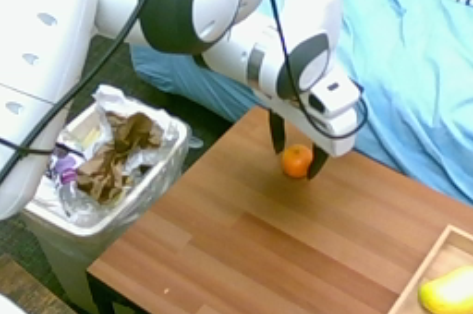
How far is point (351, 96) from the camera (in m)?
1.07
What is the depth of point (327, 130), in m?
1.11
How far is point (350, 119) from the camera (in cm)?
108.9
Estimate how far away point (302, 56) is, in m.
0.95
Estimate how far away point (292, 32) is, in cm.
96.3
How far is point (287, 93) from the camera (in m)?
0.97
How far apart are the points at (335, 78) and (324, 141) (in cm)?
10.1
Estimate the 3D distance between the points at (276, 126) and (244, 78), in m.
0.25
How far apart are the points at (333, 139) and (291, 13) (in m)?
0.22
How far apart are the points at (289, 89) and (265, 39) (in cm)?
7.2
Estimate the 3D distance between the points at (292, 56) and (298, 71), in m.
0.02
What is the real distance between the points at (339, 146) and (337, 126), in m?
0.04
